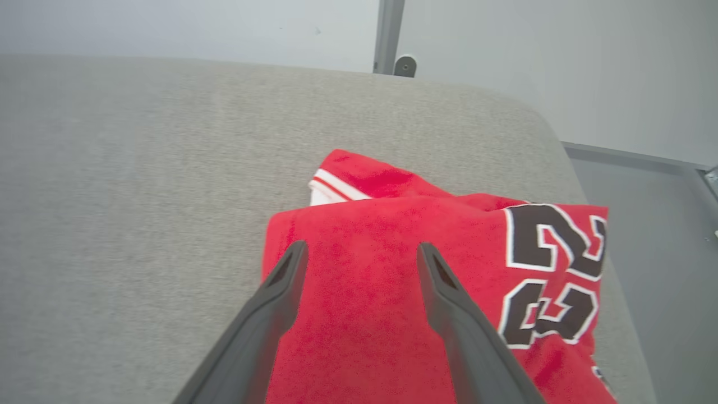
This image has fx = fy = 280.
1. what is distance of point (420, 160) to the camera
~10.4 inches
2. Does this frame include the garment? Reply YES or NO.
YES
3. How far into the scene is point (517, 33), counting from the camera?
~21.6 inches
